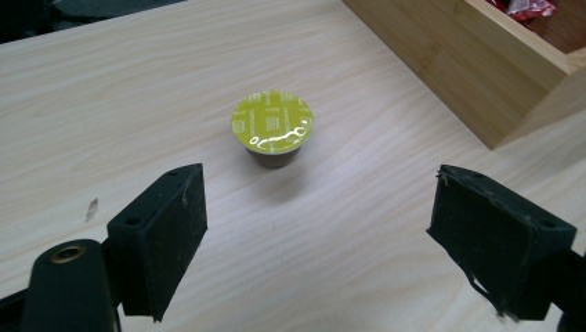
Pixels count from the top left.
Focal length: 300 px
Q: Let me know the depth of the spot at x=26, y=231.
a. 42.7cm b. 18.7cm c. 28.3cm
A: b
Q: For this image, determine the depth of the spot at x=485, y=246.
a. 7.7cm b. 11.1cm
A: a
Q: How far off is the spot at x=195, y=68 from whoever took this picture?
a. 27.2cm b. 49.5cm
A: a
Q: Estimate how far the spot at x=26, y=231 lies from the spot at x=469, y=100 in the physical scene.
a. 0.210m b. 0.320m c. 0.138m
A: b
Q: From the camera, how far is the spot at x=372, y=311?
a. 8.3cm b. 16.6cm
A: b
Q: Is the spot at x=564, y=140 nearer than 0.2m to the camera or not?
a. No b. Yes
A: a
